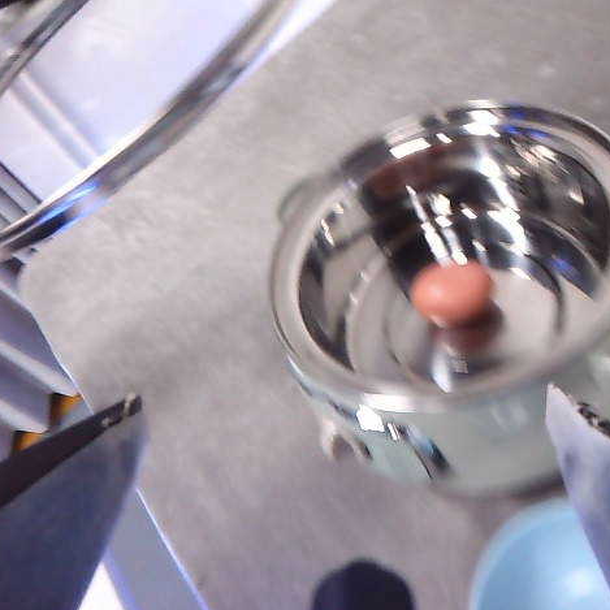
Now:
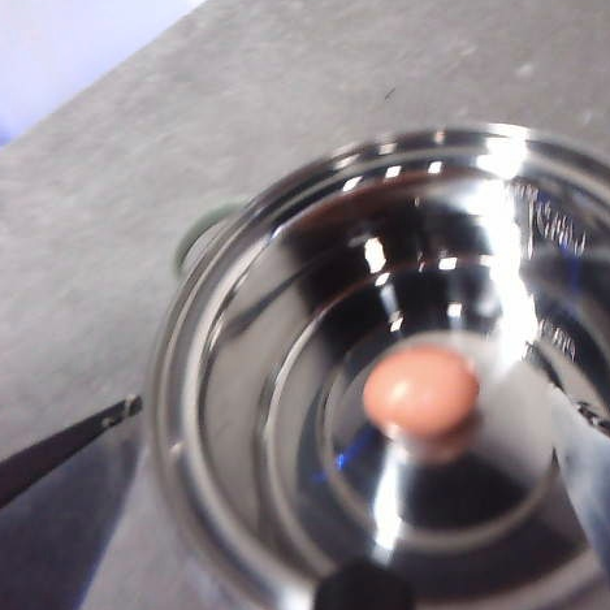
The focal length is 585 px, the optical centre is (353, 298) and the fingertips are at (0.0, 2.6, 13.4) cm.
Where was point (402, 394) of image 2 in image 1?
[439, 292]
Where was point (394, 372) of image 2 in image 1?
[433, 278]
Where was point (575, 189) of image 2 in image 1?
[539, 133]
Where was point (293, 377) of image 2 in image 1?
[369, 298]
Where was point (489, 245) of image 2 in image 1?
[499, 193]
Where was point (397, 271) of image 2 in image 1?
[436, 220]
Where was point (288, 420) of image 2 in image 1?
[366, 326]
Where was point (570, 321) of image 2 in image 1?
[562, 244]
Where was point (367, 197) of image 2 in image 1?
[412, 164]
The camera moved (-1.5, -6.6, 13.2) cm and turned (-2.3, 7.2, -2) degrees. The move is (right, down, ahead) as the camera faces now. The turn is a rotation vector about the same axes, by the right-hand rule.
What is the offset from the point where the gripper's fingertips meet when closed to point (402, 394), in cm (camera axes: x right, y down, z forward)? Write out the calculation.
In image 1: (439, 292)
Lens distortion: small
With the camera's turn undone = (439, 292) rotated by (2.3, -7.2, 2) degrees = (365, 270)
Parallax in y = 270 - 394 = -124 px
Pixels from centre = 270 - 298 = -28 px
Depth = (focal length * move down - pixels from centre * move ahead) / parallax = (585 * (-6.6) - (-28) * 13.2) / (-124) = (-3861 - (-369.6)) / (-124) = -3491.4 / (-124) = 28.2 cm
Right of the camera = (x - centre x) * depth / focal length = (402 - 353) * 28.2 / 585 = 2.4 cm
Down from the camera = (y - centre y) * depth / focal length = (394 - 298) * 28.2 / 585 = 4.6 cm
Offset = (right, down, depth) - fingertips = (2.4, 4.6, 28.2) - (0.0, 2.6, 13.4) = (2.4, 2.0, 14.8) cm
Would closing now pinch that exact spot? no
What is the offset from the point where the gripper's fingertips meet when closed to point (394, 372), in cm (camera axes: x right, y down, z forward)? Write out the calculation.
In image 1: (433, 278)
Lens distortion: small
With the camera's turn undone = (433, 278) rotated by (2.3, -7.2, 2) degrees = (360, 256)
Parallax in y = 256 - 372 = -116 px
Pixels from centre = 256 - 298 = -42 px
Depth = (focal length * move down - pixels from centre * move ahead) / parallax = (585 * (-6.6) - (-42) * 13.2) / (-116) = (-3861 - (-554.4)) / (-116) = -3306.6 / (-116) = 28.5 cm
Right of the camera = (x - centre x) * depth / focal length = (394 - 353) * 28.5 / 585 = 2.0 cm
Down from the camera = (y - centre y) * depth / focal length = (372 - 298) * 28.5 / 585 = 3.6 cm
Offset = (right, down, depth) - fingertips = (2.0, 3.6, 28.5) - (0.0, 2.6, 13.4) = (2.0, 1.0, 15.1) cm
Would closing now pinch that exact spot? no
